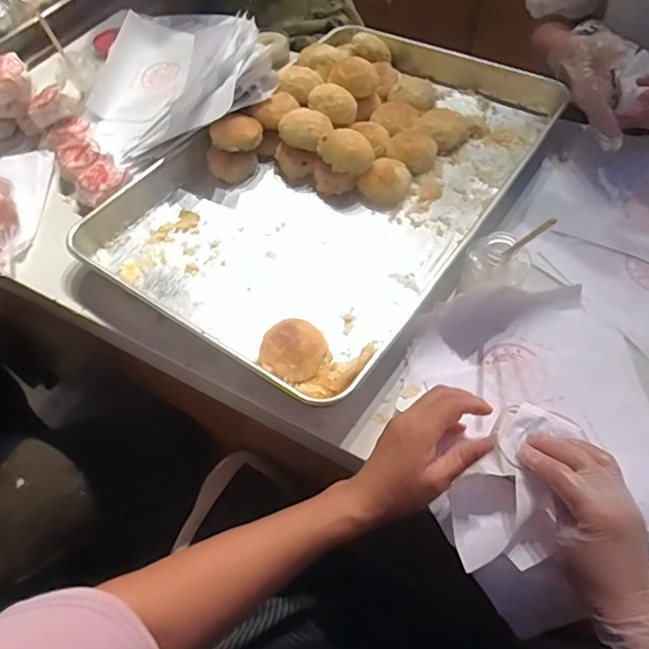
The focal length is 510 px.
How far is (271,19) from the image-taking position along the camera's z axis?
3.527 ft

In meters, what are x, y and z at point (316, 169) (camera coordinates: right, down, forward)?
(-0.010, -0.206, 0.674)

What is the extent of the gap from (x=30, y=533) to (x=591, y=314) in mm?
722

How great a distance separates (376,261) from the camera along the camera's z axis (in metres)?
0.602

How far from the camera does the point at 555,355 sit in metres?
0.524

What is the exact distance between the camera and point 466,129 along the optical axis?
69.6 centimetres

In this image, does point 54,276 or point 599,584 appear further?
point 54,276

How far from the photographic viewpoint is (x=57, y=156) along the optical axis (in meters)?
0.710

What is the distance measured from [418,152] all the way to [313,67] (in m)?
0.216

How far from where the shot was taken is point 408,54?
0.821 metres

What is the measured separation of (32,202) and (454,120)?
59.3cm

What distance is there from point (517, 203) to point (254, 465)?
48.9 cm

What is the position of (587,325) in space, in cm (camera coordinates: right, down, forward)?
(28.2, 0.1, 54.3)

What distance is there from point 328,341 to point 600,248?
337mm

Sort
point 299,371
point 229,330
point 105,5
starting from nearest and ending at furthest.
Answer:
point 299,371
point 229,330
point 105,5

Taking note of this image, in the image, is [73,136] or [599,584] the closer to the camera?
[599,584]

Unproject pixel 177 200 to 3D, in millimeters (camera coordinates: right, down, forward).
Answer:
(-198, -166, 683)

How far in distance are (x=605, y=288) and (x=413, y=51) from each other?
507mm

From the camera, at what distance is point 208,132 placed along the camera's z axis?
67.7 centimetres

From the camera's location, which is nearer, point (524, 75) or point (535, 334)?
point (535, 334)

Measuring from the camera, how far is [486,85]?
2.475ft

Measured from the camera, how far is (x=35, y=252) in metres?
0.646

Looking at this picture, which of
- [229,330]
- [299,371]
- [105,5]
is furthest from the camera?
[105,5]
